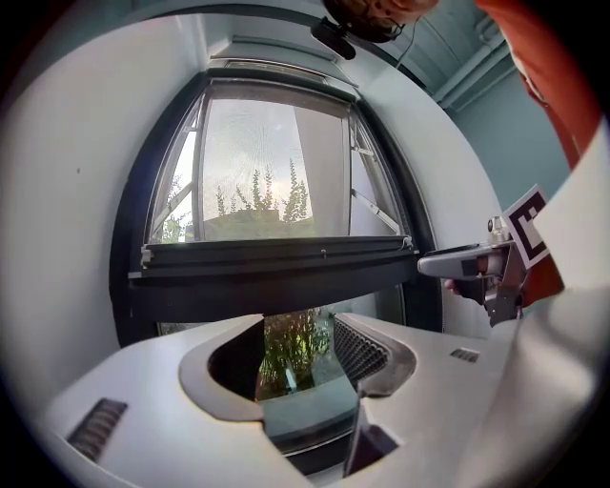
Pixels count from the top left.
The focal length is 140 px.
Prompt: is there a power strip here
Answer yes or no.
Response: No.

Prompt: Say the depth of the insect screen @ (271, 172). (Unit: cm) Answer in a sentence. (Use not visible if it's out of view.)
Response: The camera depth at the insect screen @ (271, 172) is 56.3 cm.

